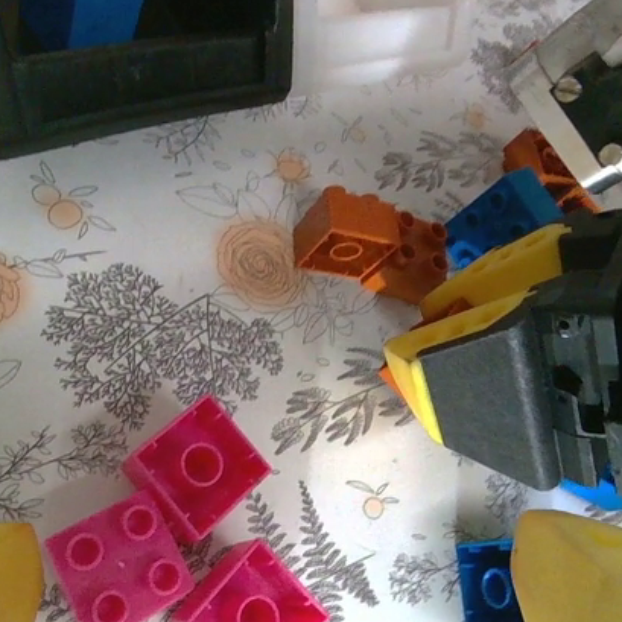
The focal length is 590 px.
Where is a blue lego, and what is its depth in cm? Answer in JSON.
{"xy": [75, 5], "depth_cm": 20.5}
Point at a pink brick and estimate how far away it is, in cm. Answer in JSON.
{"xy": [201, 466], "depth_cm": 18.0}
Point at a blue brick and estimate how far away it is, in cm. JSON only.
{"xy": [491, 610], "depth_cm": 21.0}
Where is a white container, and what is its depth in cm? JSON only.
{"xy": [373, 23], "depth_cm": 25.7}
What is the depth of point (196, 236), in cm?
23.4
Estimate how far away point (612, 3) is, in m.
0.126
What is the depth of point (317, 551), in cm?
20.4
